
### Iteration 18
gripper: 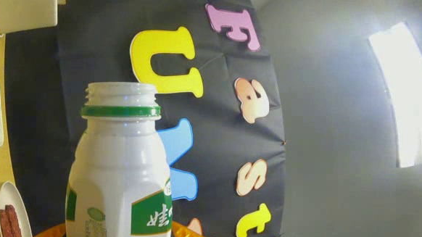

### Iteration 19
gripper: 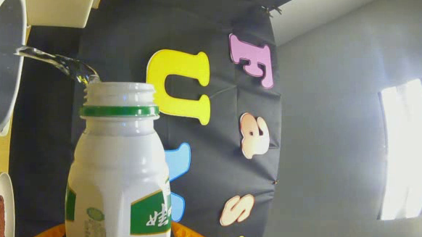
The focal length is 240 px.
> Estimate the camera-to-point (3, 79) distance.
108 millimeters
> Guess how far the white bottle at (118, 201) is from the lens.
87 millimeters
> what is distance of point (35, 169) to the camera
600 millimeters
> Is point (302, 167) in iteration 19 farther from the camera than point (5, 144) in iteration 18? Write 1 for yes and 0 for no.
1
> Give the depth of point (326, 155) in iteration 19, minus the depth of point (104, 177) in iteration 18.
2373 millimeters
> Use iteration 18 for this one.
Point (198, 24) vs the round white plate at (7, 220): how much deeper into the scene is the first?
953 millimeters
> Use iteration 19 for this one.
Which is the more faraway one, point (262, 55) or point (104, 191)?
Point (262, 55)
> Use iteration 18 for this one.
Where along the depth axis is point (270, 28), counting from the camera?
3025 millimeters
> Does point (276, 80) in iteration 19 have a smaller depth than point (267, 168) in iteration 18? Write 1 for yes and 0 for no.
0
